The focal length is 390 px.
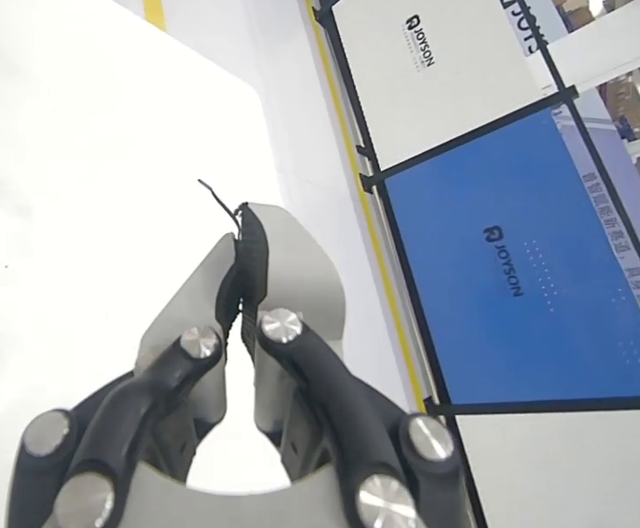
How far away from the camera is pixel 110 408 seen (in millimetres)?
68

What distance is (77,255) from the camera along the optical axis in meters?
0.301

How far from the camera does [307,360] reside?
0.271 ft

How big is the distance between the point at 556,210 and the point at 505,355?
0.623 m

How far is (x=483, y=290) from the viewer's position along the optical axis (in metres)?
1.830

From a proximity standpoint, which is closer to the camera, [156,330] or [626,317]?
[156,330]

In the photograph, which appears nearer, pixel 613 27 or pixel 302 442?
pixel 302 442

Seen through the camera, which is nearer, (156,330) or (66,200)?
(156,330)

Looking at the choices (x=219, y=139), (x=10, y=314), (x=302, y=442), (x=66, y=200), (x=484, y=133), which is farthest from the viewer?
(x=484, y=133)

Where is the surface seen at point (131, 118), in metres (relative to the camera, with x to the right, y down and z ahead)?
(-0.196, -0.151, 0.365)

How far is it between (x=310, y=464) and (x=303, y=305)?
3.5cm

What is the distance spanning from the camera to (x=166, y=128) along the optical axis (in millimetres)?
398

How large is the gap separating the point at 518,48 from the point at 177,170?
1.917 m

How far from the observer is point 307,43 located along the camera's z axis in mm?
2118

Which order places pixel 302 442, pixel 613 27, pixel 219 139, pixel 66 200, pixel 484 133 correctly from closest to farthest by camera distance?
pixel 302 442, pixel 66 200, pixel 219 139, pixel 484 133, pixel 613 27

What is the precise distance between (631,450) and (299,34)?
225.5cm

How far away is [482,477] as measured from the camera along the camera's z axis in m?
1.668

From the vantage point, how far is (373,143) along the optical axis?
7.235 feet

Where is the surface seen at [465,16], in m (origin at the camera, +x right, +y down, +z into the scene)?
(0.700, -1.227, 1.909)

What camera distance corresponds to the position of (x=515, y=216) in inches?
69.84

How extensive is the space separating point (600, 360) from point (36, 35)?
1.856 metres

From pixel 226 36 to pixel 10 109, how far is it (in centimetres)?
157.5

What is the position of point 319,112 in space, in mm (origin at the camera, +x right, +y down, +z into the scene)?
(-17, -817, 2024)
